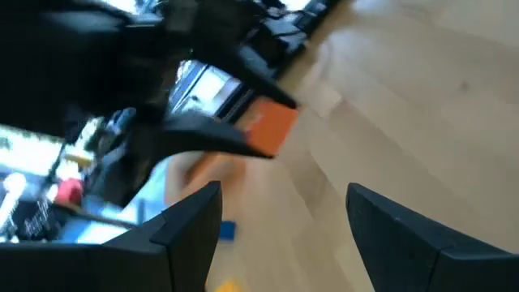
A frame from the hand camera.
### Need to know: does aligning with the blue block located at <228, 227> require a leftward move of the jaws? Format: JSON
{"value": true}

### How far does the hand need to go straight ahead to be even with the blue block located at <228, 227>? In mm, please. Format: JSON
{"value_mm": 284}

